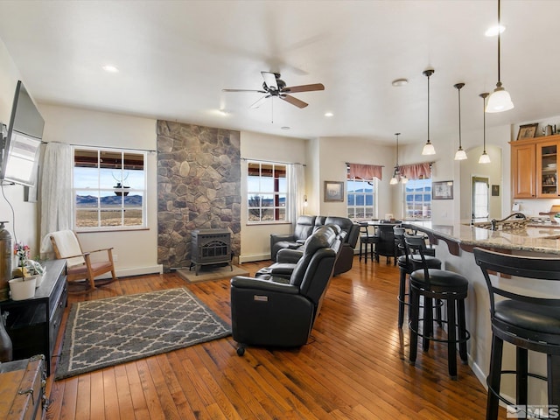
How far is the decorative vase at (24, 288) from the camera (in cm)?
228.7
